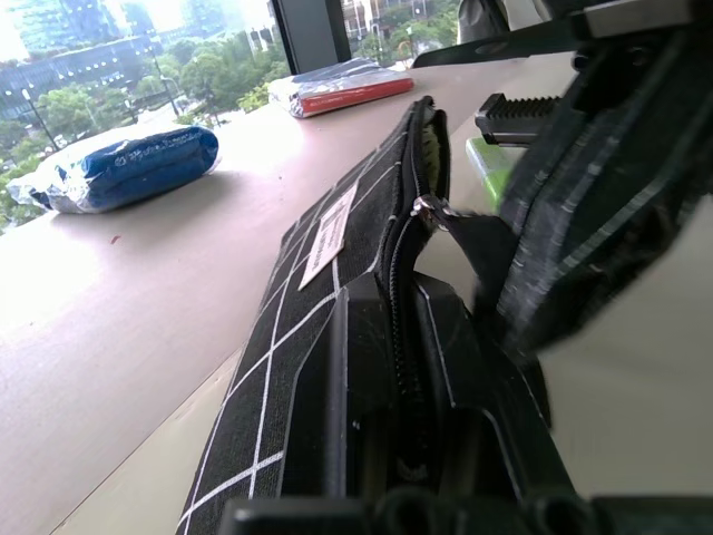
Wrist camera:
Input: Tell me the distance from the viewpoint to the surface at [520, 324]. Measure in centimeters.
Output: It's roughly 8.2 centimeters from the lens.
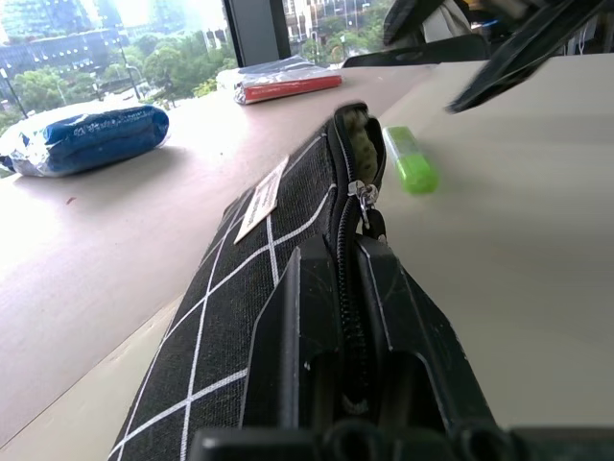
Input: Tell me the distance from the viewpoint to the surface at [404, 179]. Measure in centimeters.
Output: It's roughly 26.9 centimeters from the lens.
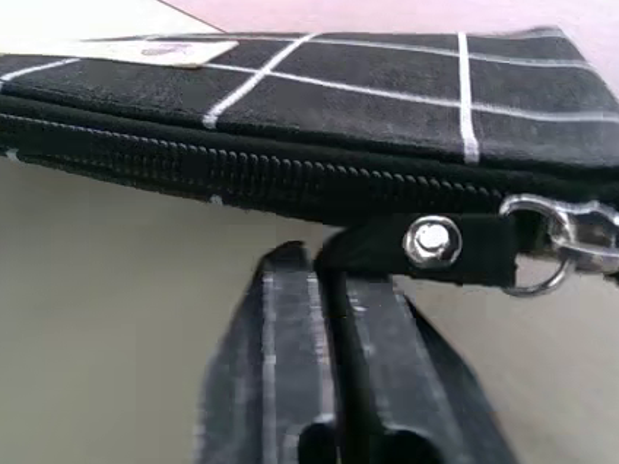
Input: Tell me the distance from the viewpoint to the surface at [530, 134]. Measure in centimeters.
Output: It's roughly 9.5 centimeters from the lens.
